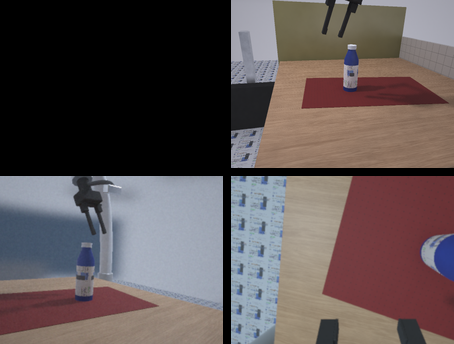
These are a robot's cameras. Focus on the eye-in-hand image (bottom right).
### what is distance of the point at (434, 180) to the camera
Roughly 28.5 cm.

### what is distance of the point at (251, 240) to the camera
Roughly 146.7 cm.

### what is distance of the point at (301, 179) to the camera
Roughly 33.9 cm.

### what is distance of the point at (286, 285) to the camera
Roughly 36.9 cm.

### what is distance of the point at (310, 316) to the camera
Roughly 36.4 cm.

